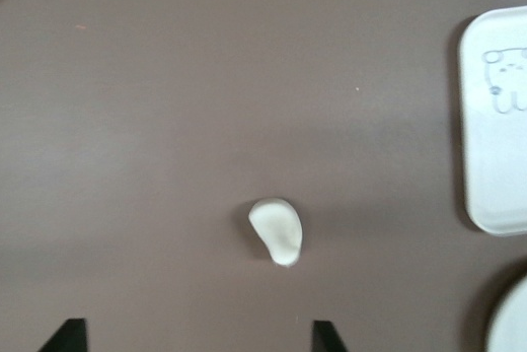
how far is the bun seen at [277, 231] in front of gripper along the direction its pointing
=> about 8.2 inches
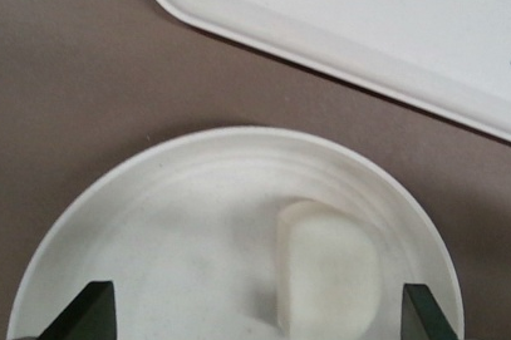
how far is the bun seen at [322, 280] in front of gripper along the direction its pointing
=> about 2.1 inches
